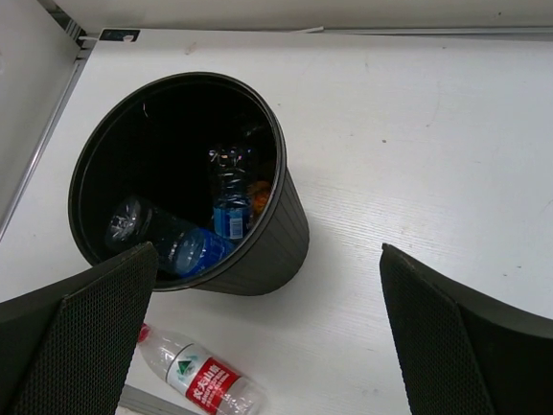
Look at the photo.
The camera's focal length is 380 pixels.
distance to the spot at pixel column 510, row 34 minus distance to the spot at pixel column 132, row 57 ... -23.0 cm
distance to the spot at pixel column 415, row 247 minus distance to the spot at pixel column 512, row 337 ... 48.2 cm
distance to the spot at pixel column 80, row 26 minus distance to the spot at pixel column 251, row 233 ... 59.3 cm
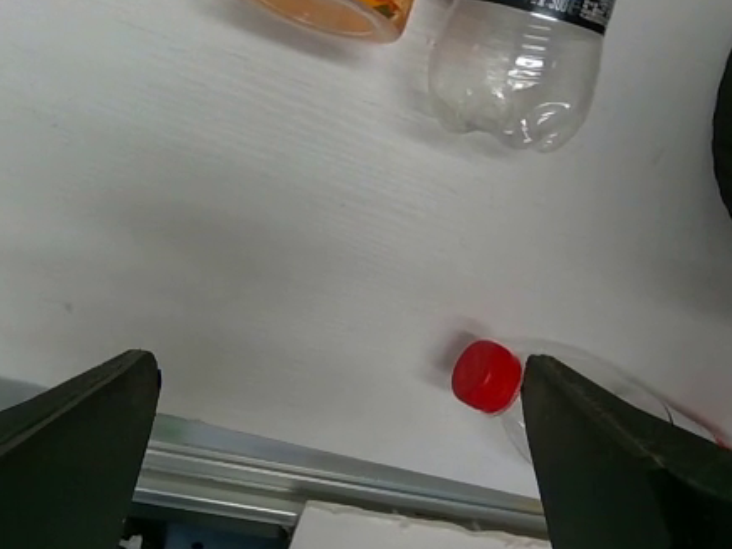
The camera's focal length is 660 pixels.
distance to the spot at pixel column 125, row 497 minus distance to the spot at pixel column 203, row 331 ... -18.6 cm
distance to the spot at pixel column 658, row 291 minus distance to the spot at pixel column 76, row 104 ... 7.0 cm
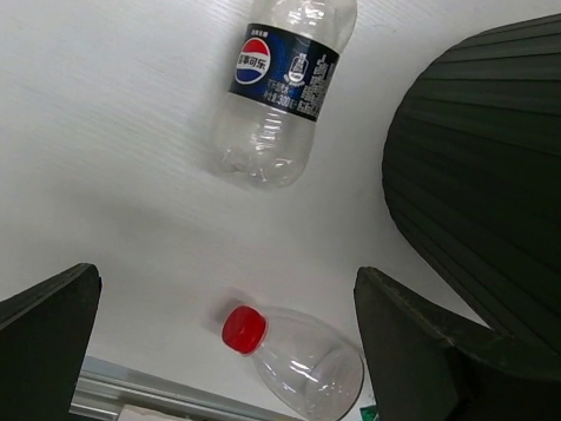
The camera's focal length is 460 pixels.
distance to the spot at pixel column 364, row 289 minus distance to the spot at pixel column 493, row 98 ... -9.9 cm
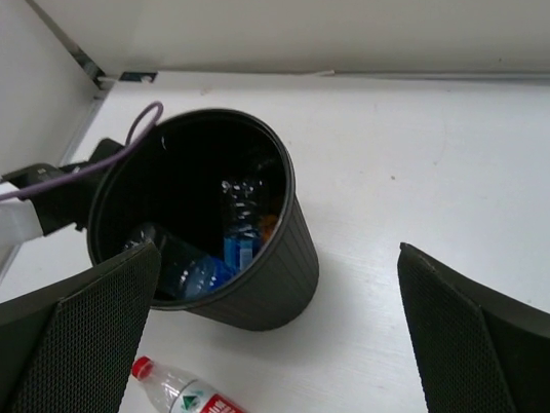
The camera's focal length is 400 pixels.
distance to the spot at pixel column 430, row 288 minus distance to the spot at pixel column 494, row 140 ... -53.2 cm
